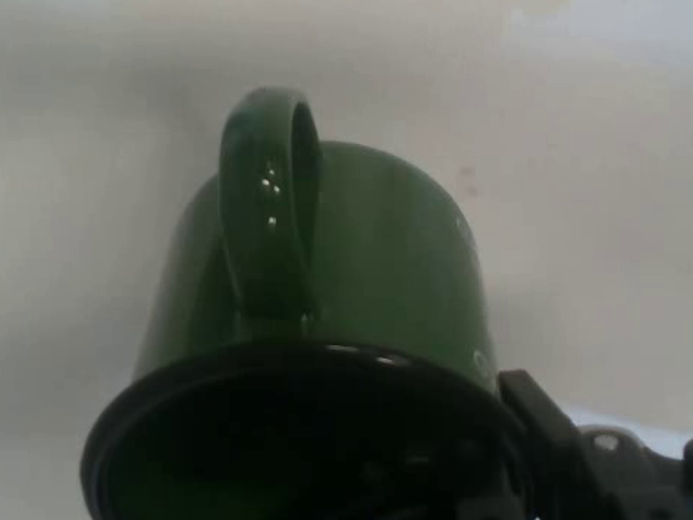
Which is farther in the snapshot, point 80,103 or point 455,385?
point 80,103

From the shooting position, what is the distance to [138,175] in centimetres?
27.6

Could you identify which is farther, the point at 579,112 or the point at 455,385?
the point at 579,112

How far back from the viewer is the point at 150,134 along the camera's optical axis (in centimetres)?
27.1

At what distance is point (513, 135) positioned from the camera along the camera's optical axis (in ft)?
0.876

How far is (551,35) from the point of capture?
255 mm

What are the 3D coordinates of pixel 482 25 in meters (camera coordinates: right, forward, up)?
(0.039, 0.255, 0.067)

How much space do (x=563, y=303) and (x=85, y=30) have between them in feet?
0.554

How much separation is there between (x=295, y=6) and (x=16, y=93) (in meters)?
0.088

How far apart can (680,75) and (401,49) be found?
0.080 metres

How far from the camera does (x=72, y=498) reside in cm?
32.8

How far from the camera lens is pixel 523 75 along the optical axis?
0.260m

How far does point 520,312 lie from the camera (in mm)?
289

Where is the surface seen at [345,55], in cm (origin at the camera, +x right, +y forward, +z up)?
(0.0, 26.0, 6.0)

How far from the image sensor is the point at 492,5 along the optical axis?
25.3 centimetres

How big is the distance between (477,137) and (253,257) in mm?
146

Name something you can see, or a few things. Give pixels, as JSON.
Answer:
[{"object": "green mug", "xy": [335, 288]}]

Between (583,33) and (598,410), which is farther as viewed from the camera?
(598,410)
